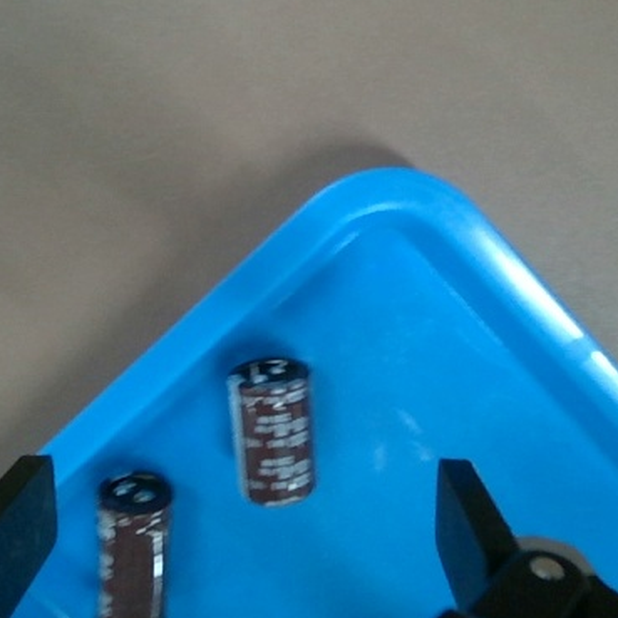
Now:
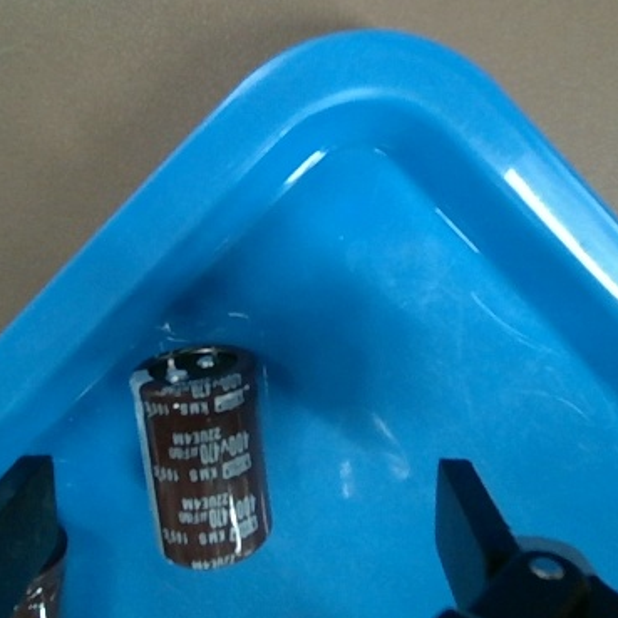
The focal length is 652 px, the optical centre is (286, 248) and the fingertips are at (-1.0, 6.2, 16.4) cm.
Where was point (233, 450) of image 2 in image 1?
[296, 428]
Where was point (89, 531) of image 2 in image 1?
[186, 484]
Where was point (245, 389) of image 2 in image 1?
[305, 389]
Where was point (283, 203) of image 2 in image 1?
[330, 265]
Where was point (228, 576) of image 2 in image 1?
[289, 512]
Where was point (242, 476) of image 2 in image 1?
[301, 445]
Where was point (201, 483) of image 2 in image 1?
[275, 449]
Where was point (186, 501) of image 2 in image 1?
[264, 461]
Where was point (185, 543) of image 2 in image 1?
[262, 488]
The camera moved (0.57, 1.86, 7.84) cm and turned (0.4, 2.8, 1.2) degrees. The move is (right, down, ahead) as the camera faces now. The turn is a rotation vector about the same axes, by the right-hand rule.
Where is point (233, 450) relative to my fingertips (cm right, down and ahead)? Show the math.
Same point in image 1: (296, 428)
Lens distortion: small
Without the rotation = (296, 428) rotated by (-0.4, -2.8, -1.2) degrees = (268, 433)
Disparity in x = 268 − 233 = 35 px
Pixels from centre = 268 − 286 = -18 px
Depth = (focal length × move right − pixels from centre × move ahead) / disparity = (652 × 0.57 − (-18) × 7.84) / 35 = (371.64 − (-141.12)) / 35 = 512.76 / 35 = 14.7 cm
Right of the camera = (x − centre x) × depth / focal length = (233 − 286) × 14.7 / 652 = -1.2 cm
Down from the camera = (y − centre y) × depth / focal length = (450 − 248) × 14.7 / 652 = 4.6 cm
Offset = (right, down, depth) − fingertips = (-1.2, 4.6, 14.7) − (-1.0, 6.2, 16.4) = (-0.2, -1.6, -1.7) cm
Would the fingertips close on that exact spot? maybe
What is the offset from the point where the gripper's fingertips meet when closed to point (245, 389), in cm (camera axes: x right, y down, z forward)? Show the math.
Same point in image 1: (305, 389)
Lens distortion: small
Without the rotation = (305, 389) rotated by (-0.4, -2.8, -1.2) degrees = (276, 394)
Disparity in x = 276 − 245 = 31 px
Pixels from centre = 276 − 286 = -10 px
Depth = (focal length × move right − pixels from centre × move ahead) / disparity = (652 × 0.57 − (-10) × 7.84) / 31 = (371.64 − (-78.4)) / 31 = 450.04 / 31 = 14.5 cm
Right of the camera = (x − centre x) × depth / focal length = (245 − 286) × 14.5 / 652 = -0.9 cm
Down from the camera = (y − centre y) × depth / focal length = (389 − 248) × 14.5 / 652 = 3.1 cm
Offset = (right, down, depth) − fingertips = (-0.9, 3.1, 14.5) − (-1.0, 6.2, 16.4) = (0.1, -3.1, -1.9) cm
Would the fingertips close on that exact spot? no
